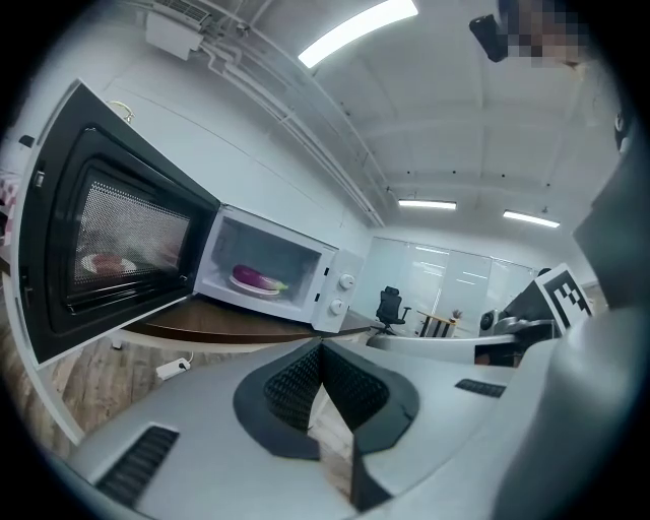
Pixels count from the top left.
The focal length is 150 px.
estimated depth of the surface at (347,321) - 62 centimeters
nearer of the eggplant at (254,277) and the surface at (342,212) - the eggplant at (254,277)
range to the surface at (231,299) - 35 centimeters
the surface at (342,212) to the eggplant at (254,277) dist - 348 centimeters
the surface at (450,301) depth (from camera) - 282 centimeters
camera depth of the surface at (279,262) - 66 centimeters
